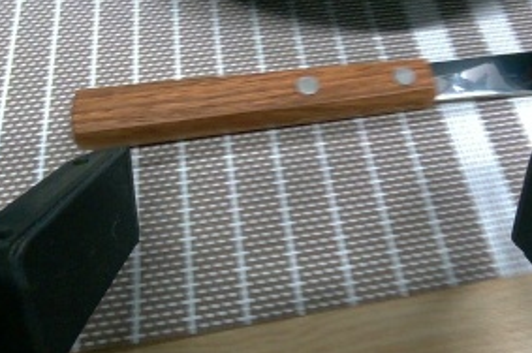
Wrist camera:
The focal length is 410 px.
### Of the two sideways gaps around the dark wooden handle, is the gap to the left border the smaller one?
[A] yes
[B] no
[A] yes

### If this photo were placed immediately to the right of another photo, would the dark wooden handle be closer to the join than to this photo's outer edge?
[A] yes
[B] no
[A] yes

